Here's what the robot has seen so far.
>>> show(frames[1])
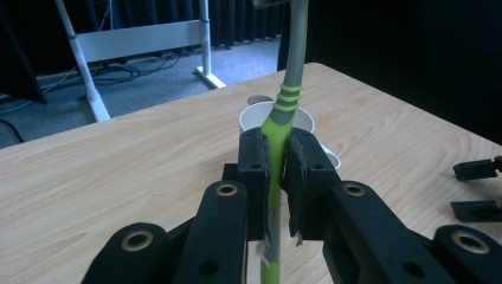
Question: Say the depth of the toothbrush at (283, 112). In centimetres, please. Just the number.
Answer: 9.9

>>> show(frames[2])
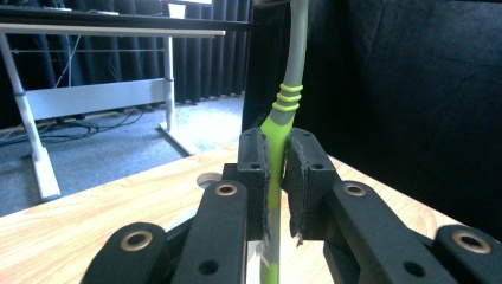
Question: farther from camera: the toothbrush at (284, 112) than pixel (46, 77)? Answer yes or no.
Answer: no

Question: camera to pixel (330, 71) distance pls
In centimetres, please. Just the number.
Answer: 131.6

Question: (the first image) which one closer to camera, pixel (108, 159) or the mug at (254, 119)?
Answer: mug at (254, 119)

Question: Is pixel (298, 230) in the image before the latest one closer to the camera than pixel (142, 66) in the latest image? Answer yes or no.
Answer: yes

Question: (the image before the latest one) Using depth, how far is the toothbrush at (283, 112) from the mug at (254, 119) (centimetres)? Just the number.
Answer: 18.9

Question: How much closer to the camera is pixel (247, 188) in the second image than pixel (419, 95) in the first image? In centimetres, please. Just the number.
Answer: 110.9

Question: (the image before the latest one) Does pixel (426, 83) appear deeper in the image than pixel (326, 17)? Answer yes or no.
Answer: no

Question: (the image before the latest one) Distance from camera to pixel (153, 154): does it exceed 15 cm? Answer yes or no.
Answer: yes

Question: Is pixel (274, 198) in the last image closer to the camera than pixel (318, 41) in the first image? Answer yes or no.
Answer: yes

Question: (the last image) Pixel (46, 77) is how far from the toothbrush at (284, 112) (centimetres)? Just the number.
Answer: 197.2

